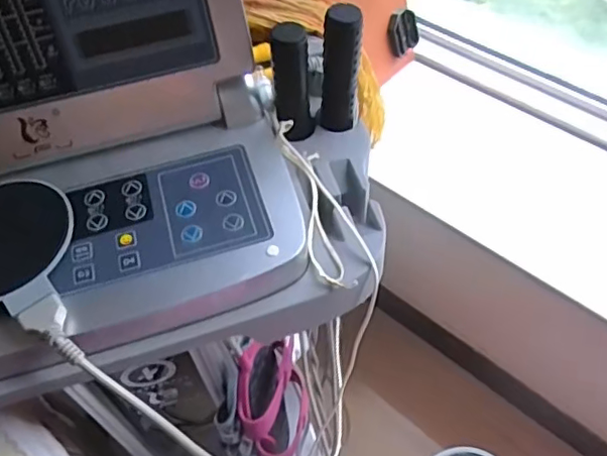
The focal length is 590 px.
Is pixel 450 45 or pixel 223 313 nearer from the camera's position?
pixel 223 313

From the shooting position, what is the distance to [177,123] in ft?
1.540

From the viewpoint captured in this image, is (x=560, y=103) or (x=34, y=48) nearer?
(x=34, y=48)

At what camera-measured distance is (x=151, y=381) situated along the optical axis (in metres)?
0.635

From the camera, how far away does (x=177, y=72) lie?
1.479 feet

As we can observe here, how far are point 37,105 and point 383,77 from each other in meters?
0.696

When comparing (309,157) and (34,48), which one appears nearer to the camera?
(34,48)

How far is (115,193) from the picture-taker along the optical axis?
0.451 meters

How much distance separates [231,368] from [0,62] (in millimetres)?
388

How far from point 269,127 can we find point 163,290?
0.527 feet

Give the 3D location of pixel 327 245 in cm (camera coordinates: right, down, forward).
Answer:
(1.8, 1.3, 44.3)

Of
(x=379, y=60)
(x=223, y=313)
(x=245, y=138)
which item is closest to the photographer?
(x=223, y=313)

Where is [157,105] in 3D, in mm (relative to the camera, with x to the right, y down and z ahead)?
(-114, -96, 459)

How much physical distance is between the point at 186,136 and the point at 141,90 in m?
0.052

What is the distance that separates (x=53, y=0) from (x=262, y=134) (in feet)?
0.577

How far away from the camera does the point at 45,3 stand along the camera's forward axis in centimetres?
40.5

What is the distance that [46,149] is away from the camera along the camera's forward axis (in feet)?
1.484

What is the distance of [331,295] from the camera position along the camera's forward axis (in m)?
0.431

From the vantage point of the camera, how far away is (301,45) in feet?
1.428

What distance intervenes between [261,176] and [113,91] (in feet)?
0.426

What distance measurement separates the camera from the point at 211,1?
16.98 inches

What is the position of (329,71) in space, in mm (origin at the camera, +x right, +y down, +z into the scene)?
(21, -127, 475)

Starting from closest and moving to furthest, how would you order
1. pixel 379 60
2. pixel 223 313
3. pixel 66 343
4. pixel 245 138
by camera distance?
pixel 66 343 < pixel 223 313 < pixel 245 138 < pixel 379 60
